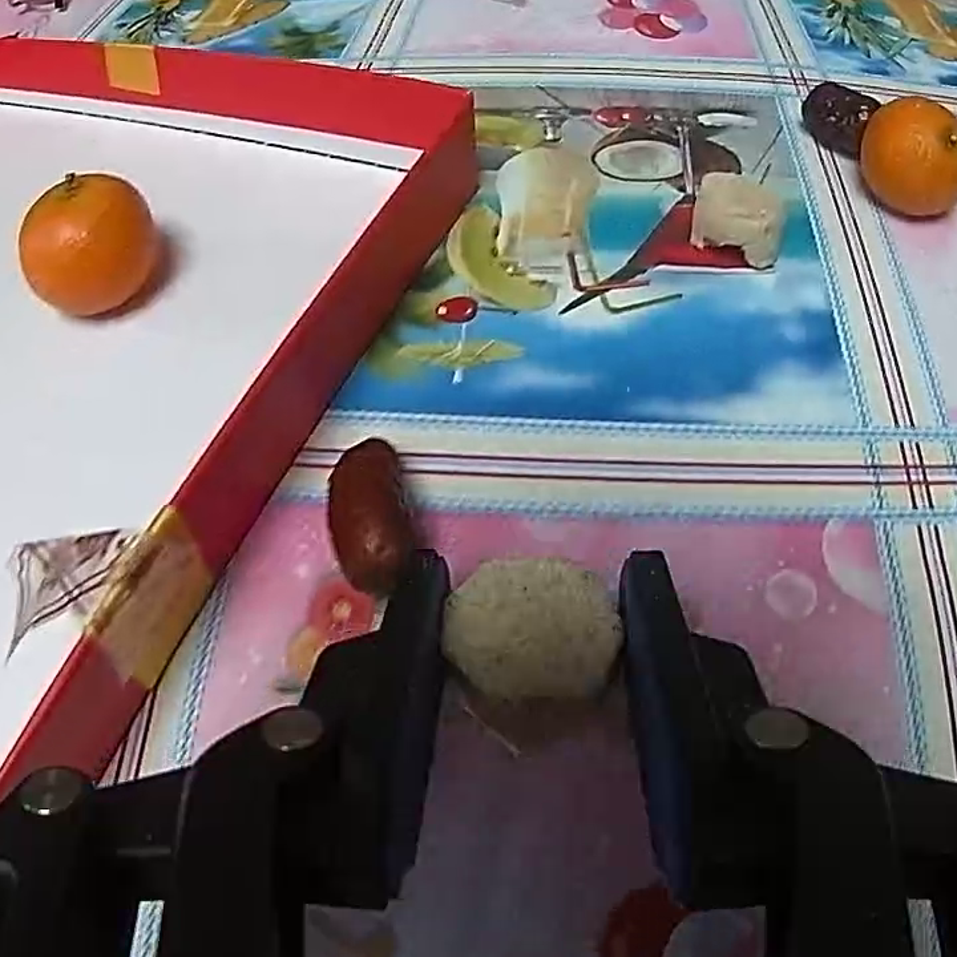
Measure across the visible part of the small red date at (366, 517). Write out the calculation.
True size ≈ 1.4 cm
Opposite edges: (329, 526), (407, 509)
Size in pixels = √((407 − 329)² + (526 − 509)²) = 80 px
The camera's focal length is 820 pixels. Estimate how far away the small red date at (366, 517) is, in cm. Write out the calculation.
Depth = focal length × true size ÷ size in pixels = 820 × 1.4 ÷ 80 = 14.3 cm
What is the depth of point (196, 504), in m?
0.124
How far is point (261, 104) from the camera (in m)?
0.219
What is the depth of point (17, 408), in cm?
16.0
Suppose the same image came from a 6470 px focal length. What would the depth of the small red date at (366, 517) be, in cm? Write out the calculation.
Depth = focal length × true size ÷ size in pixels = 6470 × 1.4 ÷ 80 = 113.2 cm
